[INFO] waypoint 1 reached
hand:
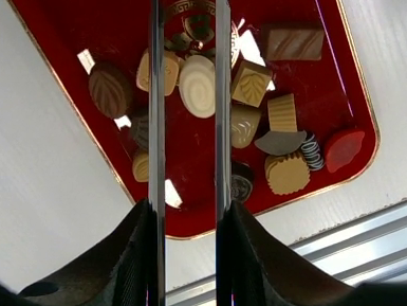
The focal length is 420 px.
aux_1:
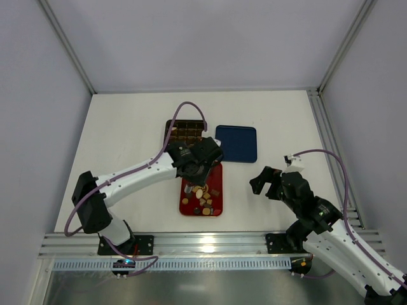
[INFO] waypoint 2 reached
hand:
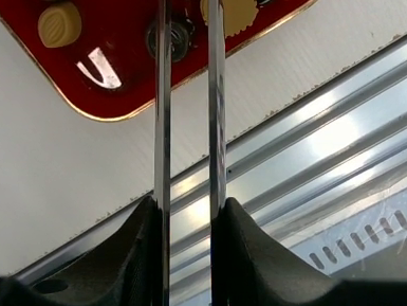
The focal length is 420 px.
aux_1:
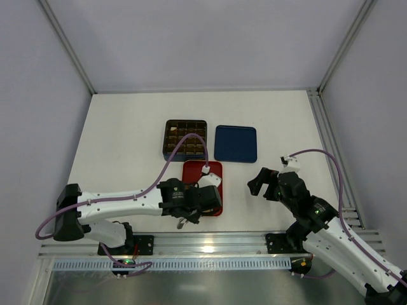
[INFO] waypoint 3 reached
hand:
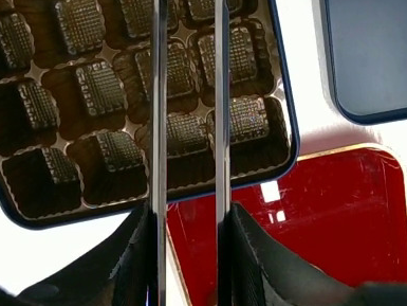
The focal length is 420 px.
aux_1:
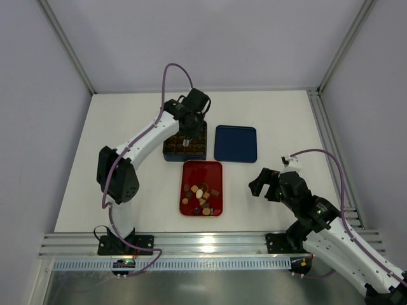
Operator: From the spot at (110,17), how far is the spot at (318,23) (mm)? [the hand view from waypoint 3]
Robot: Approx. 129 millimetres.
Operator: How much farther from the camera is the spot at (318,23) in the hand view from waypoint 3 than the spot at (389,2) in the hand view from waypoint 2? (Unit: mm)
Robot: 35 millimetres.
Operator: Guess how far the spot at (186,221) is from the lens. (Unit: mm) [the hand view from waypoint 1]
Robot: Approx. 301 millimetres.
